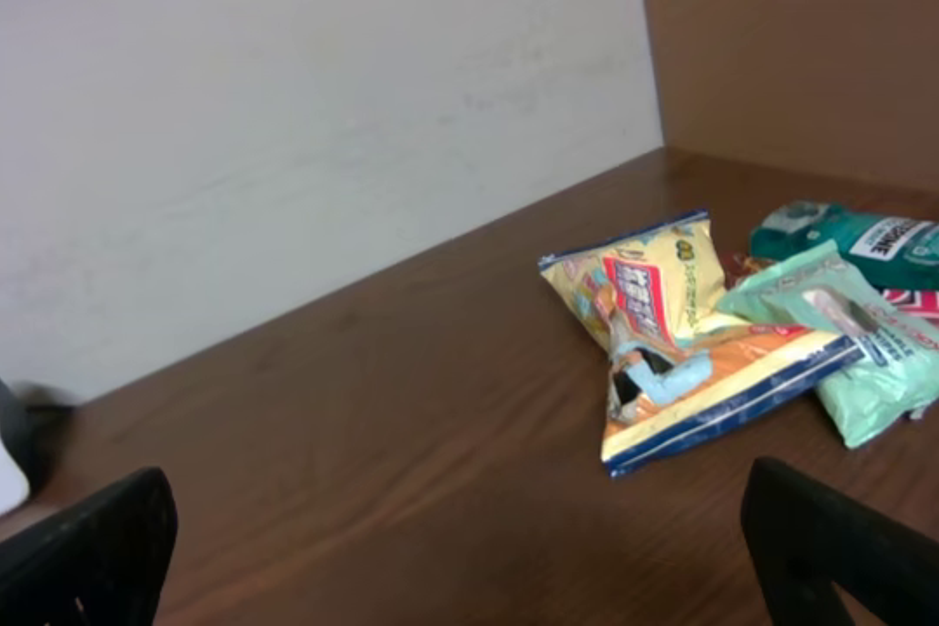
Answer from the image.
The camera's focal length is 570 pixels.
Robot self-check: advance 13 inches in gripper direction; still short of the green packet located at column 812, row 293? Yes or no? no
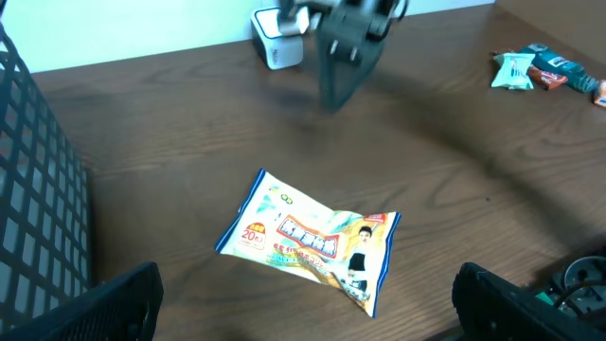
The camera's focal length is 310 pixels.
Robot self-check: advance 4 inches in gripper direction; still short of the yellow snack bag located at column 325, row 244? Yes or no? yes
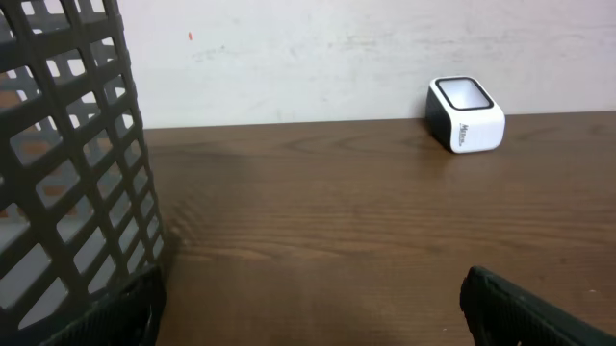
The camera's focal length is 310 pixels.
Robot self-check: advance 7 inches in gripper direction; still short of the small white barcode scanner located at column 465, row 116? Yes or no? yes
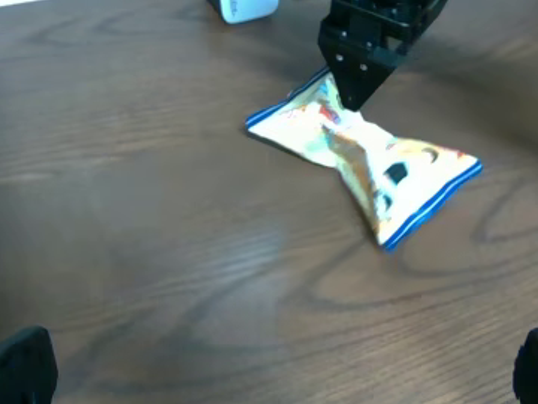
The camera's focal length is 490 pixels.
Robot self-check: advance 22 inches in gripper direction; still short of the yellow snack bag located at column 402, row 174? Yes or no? no
